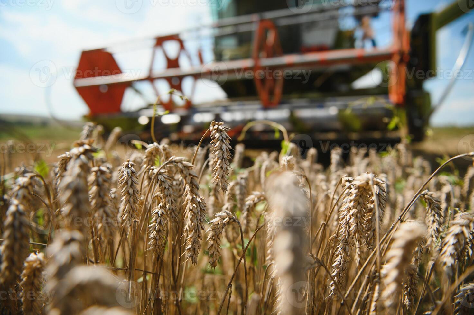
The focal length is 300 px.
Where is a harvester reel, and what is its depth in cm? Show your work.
Location: (264, 74)
Opposite edges: (264, 20), (269, 106)
Size in pixels = sqrt((269 - 264)^2 + (106 - 20)^2) = 86 px
True size ≈ 104.2 cm
Depth = focal length * true size / size in pixels = 300 * 104.2 / 86 = 363.5 cm
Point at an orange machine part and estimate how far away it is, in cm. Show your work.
Location: (100, 92)
Opposite edges: (92, 50), (108, 113)
Size in pixels = sqrt((108 - 92)^2 + (113 - 50)^2) = 65 px
True size ≈ 91.4 cm
Depth = focal length * true size / size in pixels = 300 * 91.4 / 65 = 421.8 cm
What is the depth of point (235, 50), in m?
5.333
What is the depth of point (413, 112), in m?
3.033
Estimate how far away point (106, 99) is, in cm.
433.2
